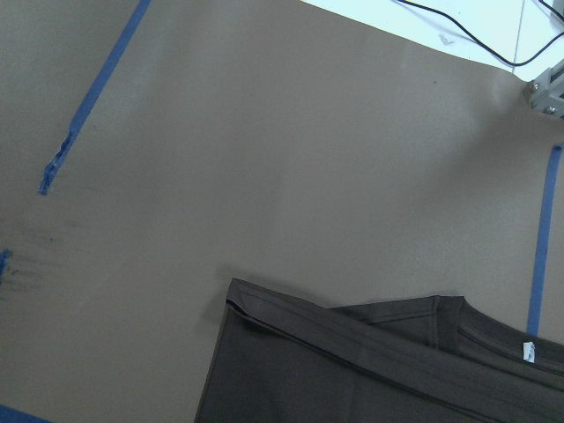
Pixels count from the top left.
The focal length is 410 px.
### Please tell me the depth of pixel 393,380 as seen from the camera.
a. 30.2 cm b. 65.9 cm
a

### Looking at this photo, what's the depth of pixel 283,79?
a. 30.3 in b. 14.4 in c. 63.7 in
b

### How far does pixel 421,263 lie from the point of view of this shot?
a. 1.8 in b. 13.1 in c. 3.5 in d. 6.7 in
b

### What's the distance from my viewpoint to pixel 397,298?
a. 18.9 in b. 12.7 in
b

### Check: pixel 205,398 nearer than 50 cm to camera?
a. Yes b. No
a

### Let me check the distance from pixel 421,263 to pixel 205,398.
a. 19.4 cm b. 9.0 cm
a

